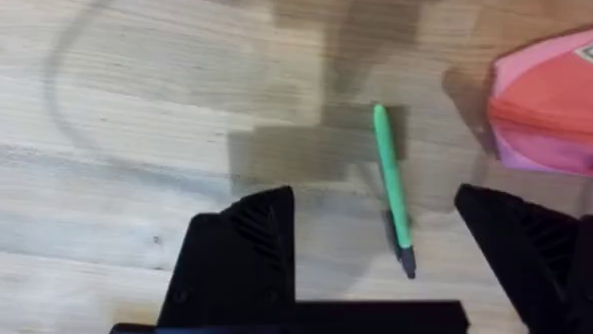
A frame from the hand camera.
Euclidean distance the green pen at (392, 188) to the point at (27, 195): 10.4 in
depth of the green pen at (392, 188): 10.4 in
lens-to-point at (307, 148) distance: 10.2 in
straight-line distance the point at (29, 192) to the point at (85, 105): 3.3 in
